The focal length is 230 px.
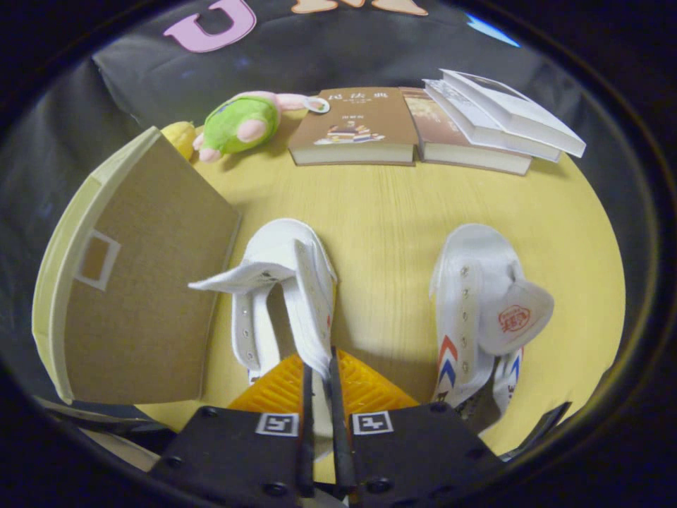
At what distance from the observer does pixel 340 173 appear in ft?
0.93

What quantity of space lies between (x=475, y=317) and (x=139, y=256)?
0.810 feet

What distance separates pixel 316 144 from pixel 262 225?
0.14 meters

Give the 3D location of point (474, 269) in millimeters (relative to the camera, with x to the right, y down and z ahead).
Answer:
(98, 11, 145)

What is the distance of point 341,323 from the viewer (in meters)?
0.21

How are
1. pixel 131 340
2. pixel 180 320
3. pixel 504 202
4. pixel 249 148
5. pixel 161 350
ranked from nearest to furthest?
1. pixel 131 340
2. pixel 161 350
3. pixel 180 320
4. pixel 504 202
5. pixel 249 148

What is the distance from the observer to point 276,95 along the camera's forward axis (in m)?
0.30

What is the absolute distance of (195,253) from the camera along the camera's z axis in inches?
8.03

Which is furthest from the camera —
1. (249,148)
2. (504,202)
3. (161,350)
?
(249,148)

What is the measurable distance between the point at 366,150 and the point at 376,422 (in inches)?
11.78

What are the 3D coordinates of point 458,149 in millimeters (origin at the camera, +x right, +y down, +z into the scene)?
(158, -154, 241)

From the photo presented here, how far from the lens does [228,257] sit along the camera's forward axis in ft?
0.84

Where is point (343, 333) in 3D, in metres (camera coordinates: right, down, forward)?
(0.006, 0.084, 0.202)

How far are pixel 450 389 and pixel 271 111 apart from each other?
43.7 cm

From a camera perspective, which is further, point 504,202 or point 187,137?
point 187,137

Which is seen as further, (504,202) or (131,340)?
(504,202)

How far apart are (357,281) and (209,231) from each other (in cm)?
17.0

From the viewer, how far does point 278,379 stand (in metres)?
0.10

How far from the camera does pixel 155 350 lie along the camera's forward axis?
13.5 cm

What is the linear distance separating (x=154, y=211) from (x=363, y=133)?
26.1 centimetres

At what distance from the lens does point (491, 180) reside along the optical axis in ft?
0.80

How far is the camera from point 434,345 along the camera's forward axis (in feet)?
0.60

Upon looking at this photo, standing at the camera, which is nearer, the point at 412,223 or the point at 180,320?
the point at 180,320
